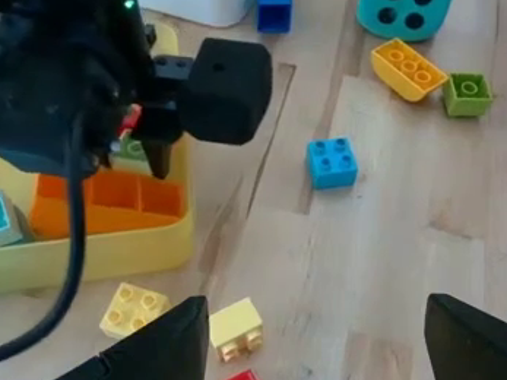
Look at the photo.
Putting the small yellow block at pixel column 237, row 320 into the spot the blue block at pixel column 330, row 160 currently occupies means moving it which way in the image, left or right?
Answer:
right
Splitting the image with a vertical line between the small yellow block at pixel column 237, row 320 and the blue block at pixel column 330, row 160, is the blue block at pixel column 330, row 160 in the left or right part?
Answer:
right
